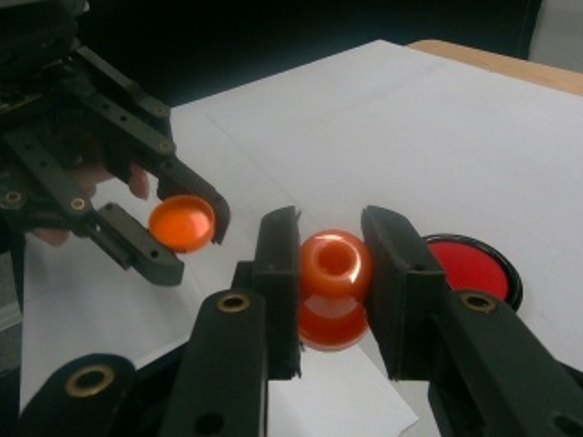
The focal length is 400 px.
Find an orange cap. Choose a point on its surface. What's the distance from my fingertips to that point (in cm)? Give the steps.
Where the fingertips would meet: pixel (327, 241), depth ≈ 11.2 cm
Orange cap: pixel (183, 215), depth ≈ 16.4 cm
Ahead = object depth − fingertip depth = 16.4 − 11.2 = 5.2 cm
Right of the fingertips ≈ -5.6 cm
Down from the fingertips ≈ -0.7 cm
Total distance = √(ahead² + right² + down²) = √(5.2² + (-5.6)² + (-0.7)²) = 7.7 cm
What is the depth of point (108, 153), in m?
0.21
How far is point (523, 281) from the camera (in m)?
0.22
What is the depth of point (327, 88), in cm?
46.7
